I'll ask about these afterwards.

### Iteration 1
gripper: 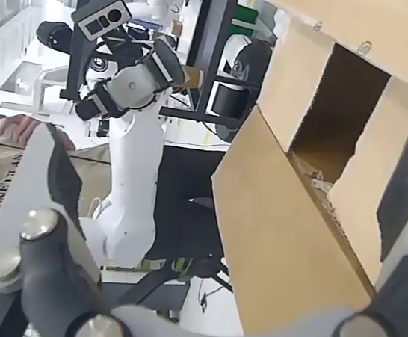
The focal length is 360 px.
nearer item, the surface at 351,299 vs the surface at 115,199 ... The surface at 351,299.
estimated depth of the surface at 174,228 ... 106.7 centimetres.
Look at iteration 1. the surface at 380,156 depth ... 23.7 centimetres.
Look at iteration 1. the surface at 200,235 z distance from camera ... 108.4 centimetres.

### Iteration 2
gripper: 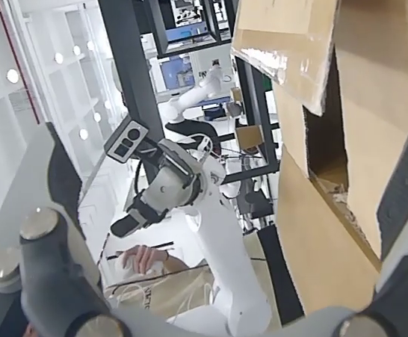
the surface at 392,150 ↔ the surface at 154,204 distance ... 38.0 centimetres.
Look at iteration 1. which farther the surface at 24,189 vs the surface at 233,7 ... The surface at 233,7.
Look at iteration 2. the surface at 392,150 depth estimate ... 17.7 centimetres.
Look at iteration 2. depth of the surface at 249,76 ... 101.4 centimetres.
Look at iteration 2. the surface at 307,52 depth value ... 15.3 centimetres.
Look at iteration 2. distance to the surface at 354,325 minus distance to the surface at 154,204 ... -45.6 centimetres.
